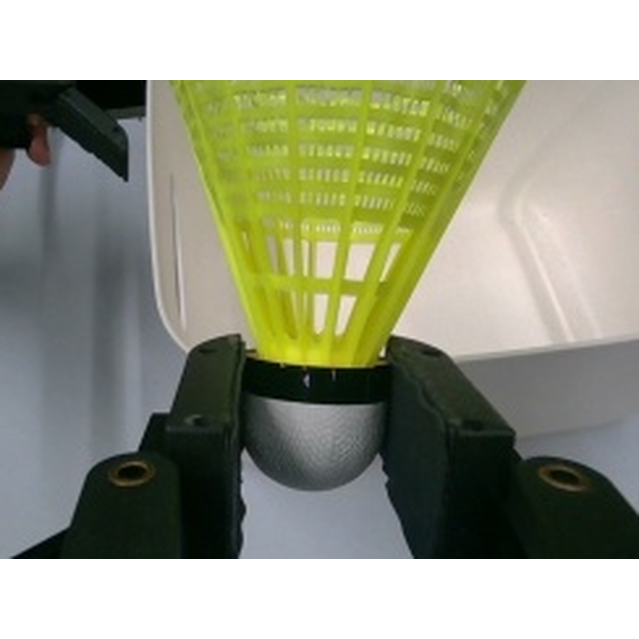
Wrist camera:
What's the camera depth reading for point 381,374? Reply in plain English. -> The estimated depth of point 381,374 from the camera is 3.6 inches.
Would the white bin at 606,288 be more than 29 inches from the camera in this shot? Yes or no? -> no
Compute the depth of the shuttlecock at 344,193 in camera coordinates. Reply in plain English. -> From the viewpoint of this photo, the shuttlecock at 344,193 is 3.2 inches away.
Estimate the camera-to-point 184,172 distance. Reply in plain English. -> Seen from the camera, point 184,172 lies at a depth of 11.4 inches.
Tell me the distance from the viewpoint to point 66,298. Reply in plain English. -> The camera sees point 66,298 at a depth of 13.9 inches.
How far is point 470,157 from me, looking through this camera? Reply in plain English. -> The estimated depth of point 470,157 from the camera is 3.4 inches.
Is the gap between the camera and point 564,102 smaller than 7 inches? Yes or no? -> no
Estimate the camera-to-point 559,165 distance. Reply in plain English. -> Seen from the camera, point 559,165 lies at a depth of 14.8 inches.
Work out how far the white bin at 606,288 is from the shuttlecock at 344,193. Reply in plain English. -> The Euclidean distance from the white bin at 606,288 to the shuttlecock at 344,193 measures 12.6 inches.
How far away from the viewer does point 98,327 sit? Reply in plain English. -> The estimated depth of point 98,327 from the camera is 13.6 inches.
